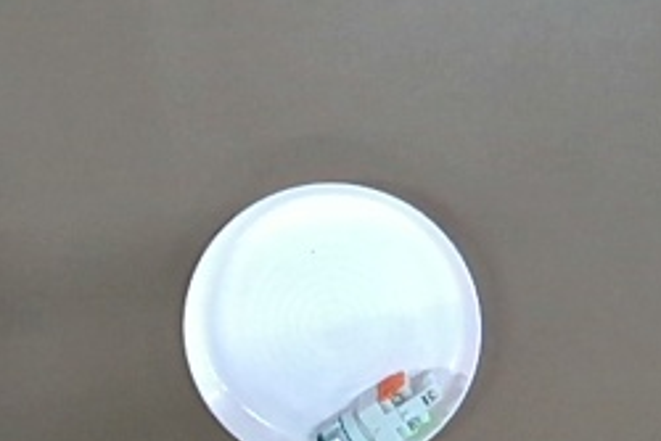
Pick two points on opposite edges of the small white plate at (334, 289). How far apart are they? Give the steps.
True size ≈ 18.5 cm
Opposite edges: (183, 328), (479, 328)
Apparent size = 479 - 183 = 296 px
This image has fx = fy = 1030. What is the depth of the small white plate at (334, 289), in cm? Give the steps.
Distance = focal length * true size / apparent size = 1030 * 18.5 / 296 = 64.4 cm
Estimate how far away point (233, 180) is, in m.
0.64
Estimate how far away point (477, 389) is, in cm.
65.6
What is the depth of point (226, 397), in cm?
65.0
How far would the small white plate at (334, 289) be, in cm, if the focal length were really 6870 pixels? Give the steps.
Distance = focal length * true size / apparent size = 6870 * 18.5 / 296 = 429.4 cm
